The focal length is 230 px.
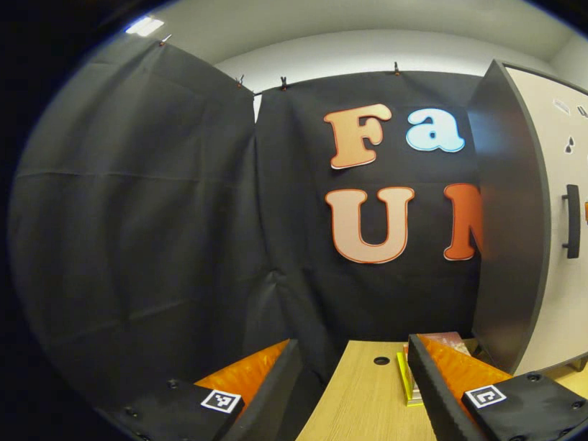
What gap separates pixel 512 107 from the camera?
0.248m

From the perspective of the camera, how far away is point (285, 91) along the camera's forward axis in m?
0.996

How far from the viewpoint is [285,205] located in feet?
3.031

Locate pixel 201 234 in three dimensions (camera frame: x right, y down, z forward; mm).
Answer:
(-287, 41, 664)

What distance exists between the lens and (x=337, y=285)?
0.885 meters

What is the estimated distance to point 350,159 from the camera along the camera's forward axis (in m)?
0.851

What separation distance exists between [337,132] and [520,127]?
0.707 metres

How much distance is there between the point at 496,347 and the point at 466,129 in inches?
35.01

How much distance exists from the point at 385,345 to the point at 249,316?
542mm

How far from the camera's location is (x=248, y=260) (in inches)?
32.01

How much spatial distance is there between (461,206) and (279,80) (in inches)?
44.46

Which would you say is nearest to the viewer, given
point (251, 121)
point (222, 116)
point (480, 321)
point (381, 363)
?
point (480, 321)

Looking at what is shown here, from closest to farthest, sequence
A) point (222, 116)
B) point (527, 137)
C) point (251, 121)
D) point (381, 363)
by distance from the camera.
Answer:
point (527, 137) < point (381, 363) < point (222, 116) < point (251, 121)

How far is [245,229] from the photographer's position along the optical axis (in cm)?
82.8

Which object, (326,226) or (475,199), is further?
(326,226)

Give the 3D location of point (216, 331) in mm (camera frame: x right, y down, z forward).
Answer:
(-268, 384, 630)

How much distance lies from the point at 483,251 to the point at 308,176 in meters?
0.720

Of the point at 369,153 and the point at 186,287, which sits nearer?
the point at 186,287

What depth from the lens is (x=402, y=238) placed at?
756mm

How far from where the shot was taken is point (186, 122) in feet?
2.170

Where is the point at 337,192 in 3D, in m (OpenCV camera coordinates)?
(0.165, -0.123, 0.862)

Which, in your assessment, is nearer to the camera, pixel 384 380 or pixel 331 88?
pixel 384 380

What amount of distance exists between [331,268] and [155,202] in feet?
2.282
